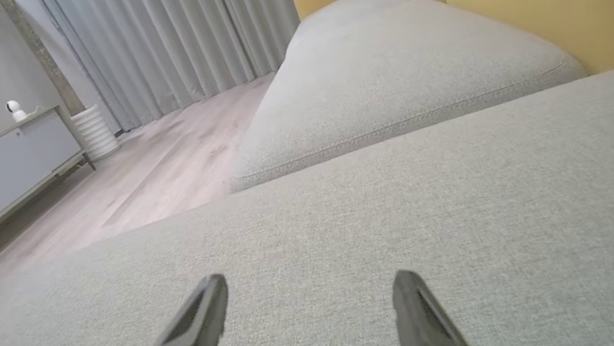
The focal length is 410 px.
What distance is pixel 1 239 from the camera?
2.377 m

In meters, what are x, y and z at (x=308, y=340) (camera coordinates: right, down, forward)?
(0.001, 0.089, 0.210)

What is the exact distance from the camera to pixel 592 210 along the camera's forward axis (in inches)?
8.81

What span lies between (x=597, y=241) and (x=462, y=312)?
0.257 ft

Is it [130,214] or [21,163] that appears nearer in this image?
[130,214]

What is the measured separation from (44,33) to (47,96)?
60.1 cm

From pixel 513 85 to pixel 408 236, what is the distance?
0.405m

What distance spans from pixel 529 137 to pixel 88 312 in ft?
1.250

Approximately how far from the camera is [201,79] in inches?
154.55

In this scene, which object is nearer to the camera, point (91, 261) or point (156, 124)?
point (91, 261)

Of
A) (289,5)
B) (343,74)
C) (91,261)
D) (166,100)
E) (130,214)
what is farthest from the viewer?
(166,100)

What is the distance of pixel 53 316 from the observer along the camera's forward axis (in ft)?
1.141

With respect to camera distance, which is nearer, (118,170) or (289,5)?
(118,170)

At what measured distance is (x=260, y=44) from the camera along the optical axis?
3787 mm

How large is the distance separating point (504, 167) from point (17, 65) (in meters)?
3.777

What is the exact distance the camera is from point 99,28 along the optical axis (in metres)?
3.790

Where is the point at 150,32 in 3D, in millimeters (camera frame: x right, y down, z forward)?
(-1344, -1183, 3789)

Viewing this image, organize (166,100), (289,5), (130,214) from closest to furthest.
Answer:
(130,214) < (289,5) < (166,100)

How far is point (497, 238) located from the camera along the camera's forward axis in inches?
9.05

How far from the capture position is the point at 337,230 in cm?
29.3

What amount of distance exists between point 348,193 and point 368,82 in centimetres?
40.1

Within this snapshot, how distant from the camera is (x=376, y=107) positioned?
63.2cm

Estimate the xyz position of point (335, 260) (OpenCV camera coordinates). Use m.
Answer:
(0.019, 0.057, 0.262)
